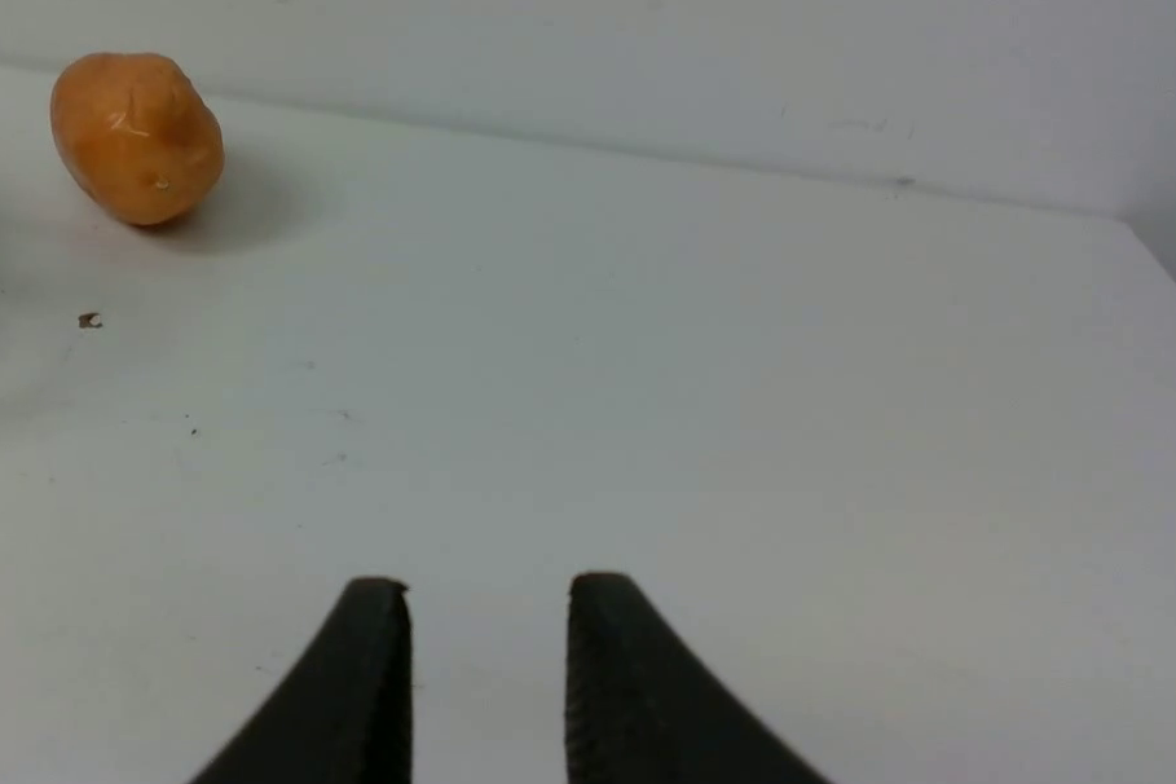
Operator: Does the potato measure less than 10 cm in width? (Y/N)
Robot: Y.
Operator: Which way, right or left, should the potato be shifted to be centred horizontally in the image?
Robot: Right.
